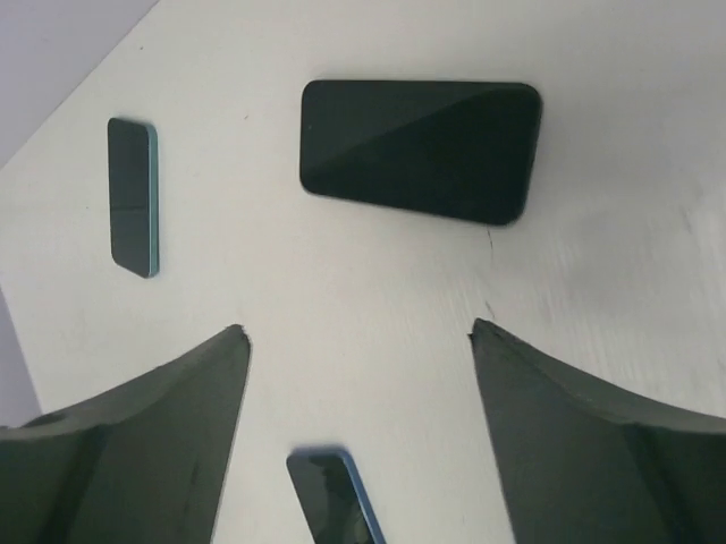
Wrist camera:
Note to self: check how much farther the point at (x=345, y=218) is from the camera than the point at (x=143, y=416).
Answer:
215 millimeters
Give the pixel coordinates of a black phone.
Answer:
(x=420, y=150)
Checking: how far is the table at (x=635, y=227) from my camera right now?
Answer:
201 millimeters
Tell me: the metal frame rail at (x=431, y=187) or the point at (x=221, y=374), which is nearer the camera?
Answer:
not found
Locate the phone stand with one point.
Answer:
no phone stand visible
